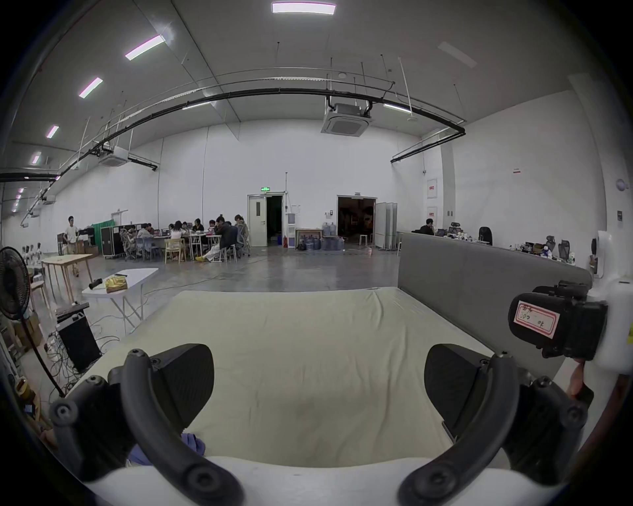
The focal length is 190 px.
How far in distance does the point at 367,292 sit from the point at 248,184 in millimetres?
6638

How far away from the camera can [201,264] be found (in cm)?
433.6

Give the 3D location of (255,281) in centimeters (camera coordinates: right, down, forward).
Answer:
(-113.3, 52.1, 329.8)

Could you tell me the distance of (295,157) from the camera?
664.2cm

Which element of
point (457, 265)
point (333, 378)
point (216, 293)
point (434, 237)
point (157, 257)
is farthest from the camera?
point (157, 257)

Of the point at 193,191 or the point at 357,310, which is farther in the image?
the point at 193,191

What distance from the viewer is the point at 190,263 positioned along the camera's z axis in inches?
172.36

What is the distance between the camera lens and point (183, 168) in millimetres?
6049

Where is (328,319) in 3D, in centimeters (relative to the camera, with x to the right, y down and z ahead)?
(7.2, 40.0, 109.0)

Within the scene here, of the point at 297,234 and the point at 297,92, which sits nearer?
the point at 297,92

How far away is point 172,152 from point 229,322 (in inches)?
350.67

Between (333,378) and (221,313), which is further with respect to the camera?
(221,313)

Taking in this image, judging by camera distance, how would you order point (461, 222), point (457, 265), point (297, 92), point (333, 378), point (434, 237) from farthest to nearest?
point (461, 222), point (297, 92), point (434, 237), point (457, 265), point (333, 378)

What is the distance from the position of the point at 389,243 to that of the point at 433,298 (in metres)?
5.846

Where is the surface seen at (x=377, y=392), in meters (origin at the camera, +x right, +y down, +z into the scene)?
(0.218, 0.502, 0.535)

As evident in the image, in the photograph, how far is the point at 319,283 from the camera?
3.331 metres

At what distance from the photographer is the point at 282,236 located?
7.010 metres

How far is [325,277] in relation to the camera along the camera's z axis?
3708 millimetres

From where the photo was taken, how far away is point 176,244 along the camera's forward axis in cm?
427.6

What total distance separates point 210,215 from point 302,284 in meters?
5.490

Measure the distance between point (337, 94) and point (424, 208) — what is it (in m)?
6.600

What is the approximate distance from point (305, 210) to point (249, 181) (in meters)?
2.483

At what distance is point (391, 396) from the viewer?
0.507 m
